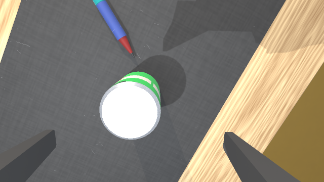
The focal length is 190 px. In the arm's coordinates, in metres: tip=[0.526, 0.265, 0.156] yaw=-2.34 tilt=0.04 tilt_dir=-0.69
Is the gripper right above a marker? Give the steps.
Marker: at (113, 23)
Going straight down, the gripper lands at: (148, 98)
Error right in the picture: about -0.058 m
Error up in the picture: about 0.093 m
Picture right, in the arm's axes = (cos(yaw), sin(yaw)) = (cos(-2.34), sin(-2.34)) = (-0.696, -0.718)
Picture up, in the arm's axes = (-sin(yaw), cos(yaw)) = (0.718, -0.696)
Move = error right * picture right + error up * picture up = -0.058 * (-0.696, -0.718) + 0.093 * (0.718, -0.696) = (0.107, -0.023) m
New position = tip + move = (0.526, 0.265) + (0.107, -0.023) = (0.633, 0.242) m
Length of the move = sqrt(0.107^2 + (-0.023)^2) = 0.109 m
Lined up (within 0.02 m)? 0.109 >= 0.02, so no
